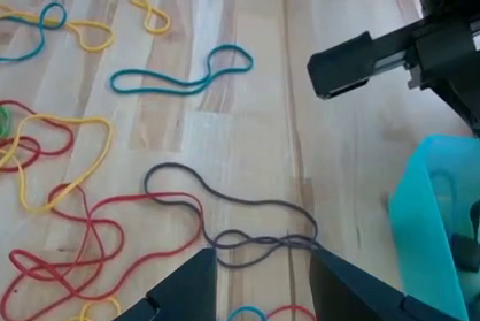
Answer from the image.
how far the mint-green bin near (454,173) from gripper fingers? 0.241 m
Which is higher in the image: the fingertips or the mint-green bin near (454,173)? the mint-green bin near (454,173)
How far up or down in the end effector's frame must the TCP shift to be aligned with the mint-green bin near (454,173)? down by 0.022 m
